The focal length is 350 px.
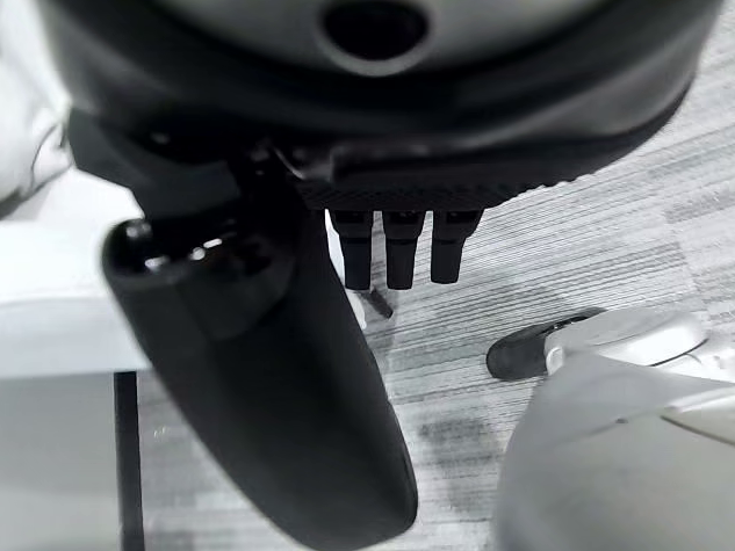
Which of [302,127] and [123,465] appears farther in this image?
[123,465]

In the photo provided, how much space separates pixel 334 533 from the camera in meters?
0.08

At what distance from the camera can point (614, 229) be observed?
1.746 feet

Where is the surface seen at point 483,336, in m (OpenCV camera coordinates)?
(0.192, 0.102, 0.579)

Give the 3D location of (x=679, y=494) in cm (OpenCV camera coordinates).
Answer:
(7.7, 5.4, 8.3)

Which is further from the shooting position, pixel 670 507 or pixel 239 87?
pixel 670 507

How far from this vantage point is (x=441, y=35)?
5.2 cm

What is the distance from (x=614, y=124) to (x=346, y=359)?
0.228 ft

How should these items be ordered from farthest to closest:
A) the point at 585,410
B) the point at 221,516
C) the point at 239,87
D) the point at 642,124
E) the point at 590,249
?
the point at 221,516 > the point at 590,249 > the point at 585,410 > the point at 642,124 > the point at 239,87

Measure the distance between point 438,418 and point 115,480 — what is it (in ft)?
2.33

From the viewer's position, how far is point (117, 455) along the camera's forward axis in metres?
0.76

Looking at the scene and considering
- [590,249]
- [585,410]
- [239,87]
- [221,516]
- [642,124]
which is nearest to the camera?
[239,87]

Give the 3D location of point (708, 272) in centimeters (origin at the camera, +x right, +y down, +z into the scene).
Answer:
(47.5, -0.5, 48.7)

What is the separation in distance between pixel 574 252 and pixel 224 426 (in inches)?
23.59

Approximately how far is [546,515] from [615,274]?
54.2 centimetres

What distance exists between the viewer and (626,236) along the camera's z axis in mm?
527

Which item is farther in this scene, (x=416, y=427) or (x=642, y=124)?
(x=416, y=427)

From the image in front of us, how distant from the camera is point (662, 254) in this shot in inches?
20.02

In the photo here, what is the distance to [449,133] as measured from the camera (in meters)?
0.06

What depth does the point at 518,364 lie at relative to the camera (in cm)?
52.2

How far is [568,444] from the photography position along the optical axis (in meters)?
0.12

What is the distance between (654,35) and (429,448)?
2.084 feet

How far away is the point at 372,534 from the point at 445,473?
0.59 metres
